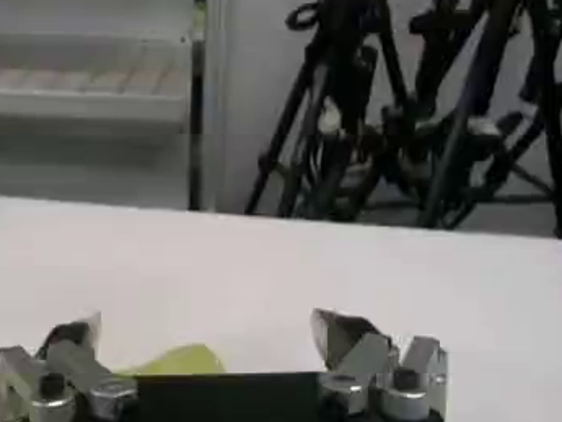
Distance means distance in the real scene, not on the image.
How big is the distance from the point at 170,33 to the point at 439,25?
53.3cm

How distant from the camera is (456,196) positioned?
1.124 meters

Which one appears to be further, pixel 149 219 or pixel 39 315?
pixel 149 219

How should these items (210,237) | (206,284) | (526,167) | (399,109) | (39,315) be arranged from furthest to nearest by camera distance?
(526,167), (399,109), (210,237), (206,284), (39,315)

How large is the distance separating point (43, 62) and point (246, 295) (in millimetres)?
837

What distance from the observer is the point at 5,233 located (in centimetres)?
33.5

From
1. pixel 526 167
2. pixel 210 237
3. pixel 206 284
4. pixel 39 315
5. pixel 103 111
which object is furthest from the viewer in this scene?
pixel 526 167

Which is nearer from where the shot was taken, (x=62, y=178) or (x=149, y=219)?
(x=149, y=219)

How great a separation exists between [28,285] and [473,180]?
3.298 feet

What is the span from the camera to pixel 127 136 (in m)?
1.175

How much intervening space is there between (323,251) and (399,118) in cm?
69.0

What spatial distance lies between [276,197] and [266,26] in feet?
1.294

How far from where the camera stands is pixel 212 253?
34.1 cm

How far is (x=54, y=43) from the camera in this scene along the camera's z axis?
3.478ft

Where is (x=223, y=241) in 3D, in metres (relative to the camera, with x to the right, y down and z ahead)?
(-0.039, 0.020, 0.354)

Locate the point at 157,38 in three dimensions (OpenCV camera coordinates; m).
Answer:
(-0.264, -0.366, 1.120)

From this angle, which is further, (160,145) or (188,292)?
(160,145)

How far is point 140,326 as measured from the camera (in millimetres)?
272

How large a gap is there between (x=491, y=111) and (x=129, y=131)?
2.474ft

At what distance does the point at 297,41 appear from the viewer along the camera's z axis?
1.225 metres

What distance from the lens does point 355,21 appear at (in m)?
0.830

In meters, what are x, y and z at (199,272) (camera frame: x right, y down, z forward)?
(-0.050, 0.037, 0.321)

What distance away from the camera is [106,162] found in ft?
3.927
